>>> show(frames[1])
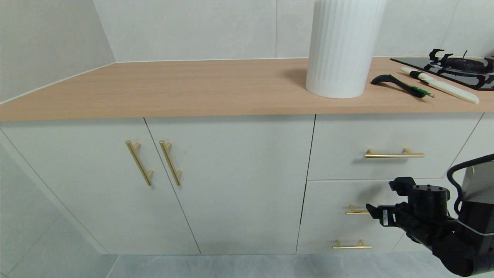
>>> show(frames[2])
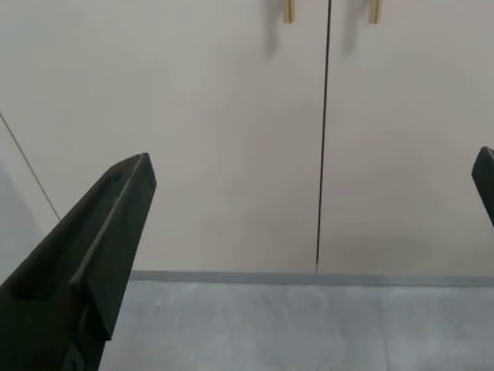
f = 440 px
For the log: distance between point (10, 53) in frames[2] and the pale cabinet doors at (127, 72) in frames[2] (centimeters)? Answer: 11.8 centimeters
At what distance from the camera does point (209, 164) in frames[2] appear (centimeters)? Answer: 56.0 centimeters
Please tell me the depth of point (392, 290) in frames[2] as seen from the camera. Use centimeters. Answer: 79.8 centimeters
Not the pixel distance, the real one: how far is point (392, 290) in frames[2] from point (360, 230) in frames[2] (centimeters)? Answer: 23.6 centimeters
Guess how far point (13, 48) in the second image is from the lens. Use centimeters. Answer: 46.9 centimeters
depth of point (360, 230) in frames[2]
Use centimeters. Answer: 63.1 centimeters
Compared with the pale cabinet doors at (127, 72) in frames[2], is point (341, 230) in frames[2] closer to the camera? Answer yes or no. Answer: no
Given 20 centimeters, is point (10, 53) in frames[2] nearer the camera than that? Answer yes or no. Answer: no
